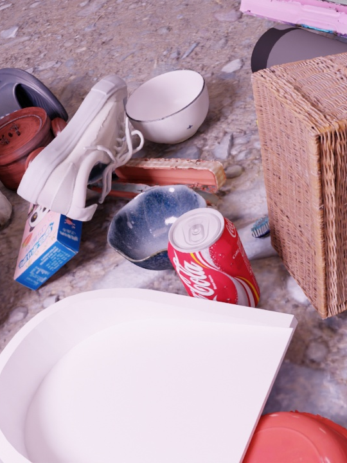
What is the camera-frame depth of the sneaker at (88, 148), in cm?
71.1
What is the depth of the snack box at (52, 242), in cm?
71.7
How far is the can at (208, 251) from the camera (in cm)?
53.9
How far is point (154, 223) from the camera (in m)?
0.608
